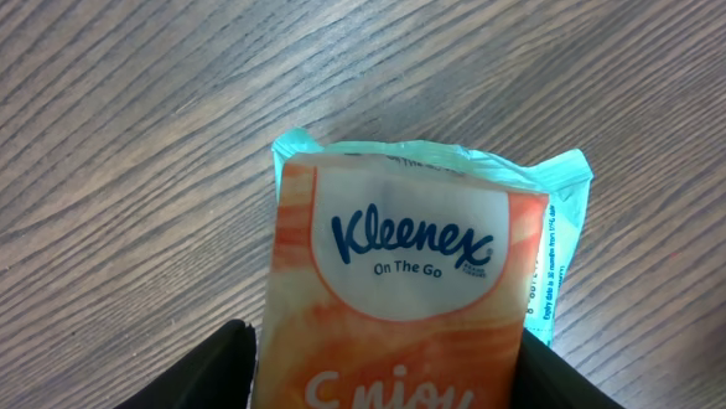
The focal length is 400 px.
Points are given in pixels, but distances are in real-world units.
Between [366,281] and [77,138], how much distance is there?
18.9 cm

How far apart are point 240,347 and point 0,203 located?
190mm

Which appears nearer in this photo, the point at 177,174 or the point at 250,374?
the point at 250,374

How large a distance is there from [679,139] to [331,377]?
214 mm

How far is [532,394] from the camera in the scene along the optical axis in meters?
0.07

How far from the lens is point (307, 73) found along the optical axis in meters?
0.19

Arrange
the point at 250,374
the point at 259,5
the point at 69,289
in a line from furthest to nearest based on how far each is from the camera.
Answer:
the point at 69,289 → the point at 259,5 → the point at 250,374

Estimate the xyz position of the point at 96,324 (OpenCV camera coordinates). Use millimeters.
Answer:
(-138, 62, 208)

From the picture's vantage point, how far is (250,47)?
0.609ft

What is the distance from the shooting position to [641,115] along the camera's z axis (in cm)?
19.4

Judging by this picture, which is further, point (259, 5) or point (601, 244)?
point (601, 244)

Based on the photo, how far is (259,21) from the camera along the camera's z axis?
0.602ft

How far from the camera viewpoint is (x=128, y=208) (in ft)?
0.65

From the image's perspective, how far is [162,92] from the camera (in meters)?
0.19

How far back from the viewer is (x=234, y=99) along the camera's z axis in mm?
190

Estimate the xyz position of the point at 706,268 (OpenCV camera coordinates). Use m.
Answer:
(0.180, 0.033, 0.208)

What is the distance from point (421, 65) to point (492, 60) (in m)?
0.03

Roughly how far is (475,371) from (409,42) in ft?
0.51

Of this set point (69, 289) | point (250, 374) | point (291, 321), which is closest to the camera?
point (291, 321)

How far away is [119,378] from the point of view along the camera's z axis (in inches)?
8.43

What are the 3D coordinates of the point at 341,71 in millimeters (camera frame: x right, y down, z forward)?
(-10, -63, 188)

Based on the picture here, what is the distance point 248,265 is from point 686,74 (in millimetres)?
234
